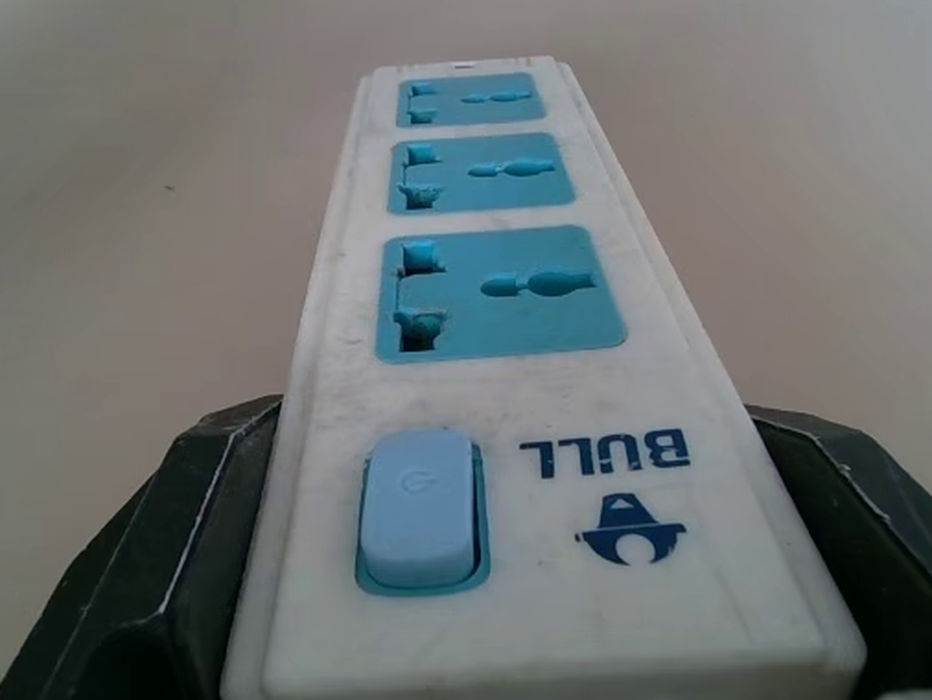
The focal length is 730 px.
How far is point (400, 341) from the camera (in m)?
0.10
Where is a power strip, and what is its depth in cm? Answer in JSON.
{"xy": [531, 527], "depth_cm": 7.2}
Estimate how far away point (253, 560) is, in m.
0.07
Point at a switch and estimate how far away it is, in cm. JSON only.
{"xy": [420, 481], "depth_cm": 7.3}
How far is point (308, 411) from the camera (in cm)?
8.6
